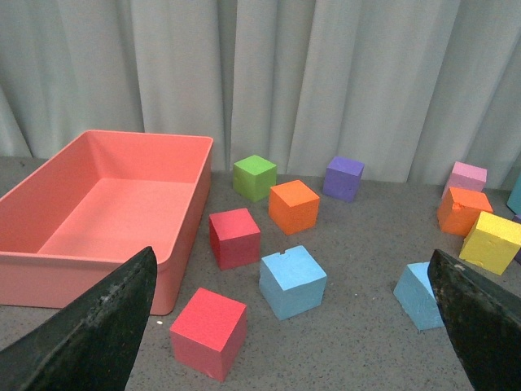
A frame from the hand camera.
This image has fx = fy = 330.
To grab the red cube @ [234, 230], do I steer left or right? -> left
Along the approach vector, what's the offset from the TCP to the red cube @ [234, 230]? -> ~12 inches
